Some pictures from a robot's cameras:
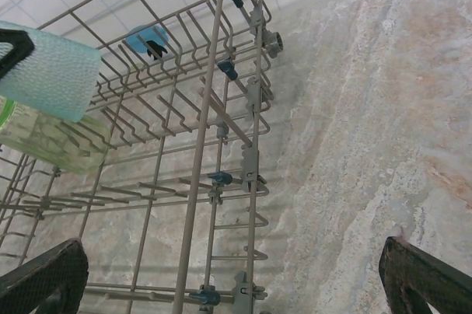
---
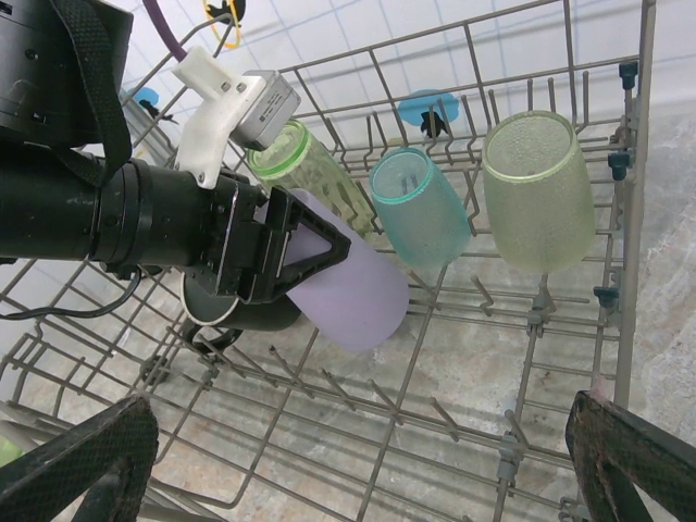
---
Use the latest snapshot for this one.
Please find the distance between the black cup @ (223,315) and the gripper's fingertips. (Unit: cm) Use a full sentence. The separation between the fingertips and the black cup @ (223,315) measures 29.6 centimetres.
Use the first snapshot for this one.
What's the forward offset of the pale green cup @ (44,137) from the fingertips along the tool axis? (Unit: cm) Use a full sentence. The remaining forward travel before the fingers are even with the pale green cup @ (44,137) is 24.6 centimetres.
